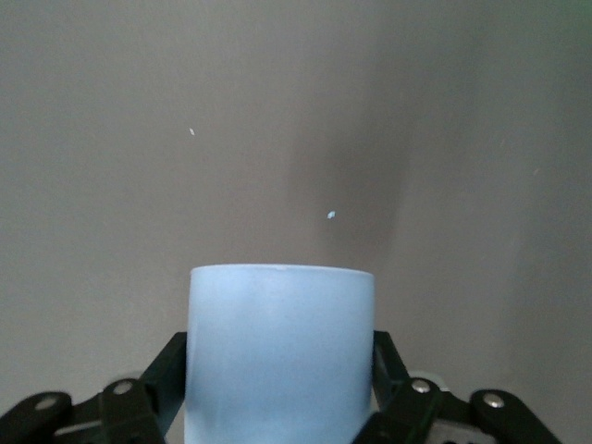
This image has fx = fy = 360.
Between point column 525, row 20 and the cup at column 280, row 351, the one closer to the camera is the cup at column 280, row 351.
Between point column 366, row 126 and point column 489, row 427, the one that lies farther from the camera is point column 366, row 126.
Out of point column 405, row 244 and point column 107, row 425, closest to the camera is point column 107, row 425.
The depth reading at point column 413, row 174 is 35.1 cm.
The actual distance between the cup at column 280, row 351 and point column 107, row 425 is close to 5.0 cm.
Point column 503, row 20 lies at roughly 35.3 cm from the camera.
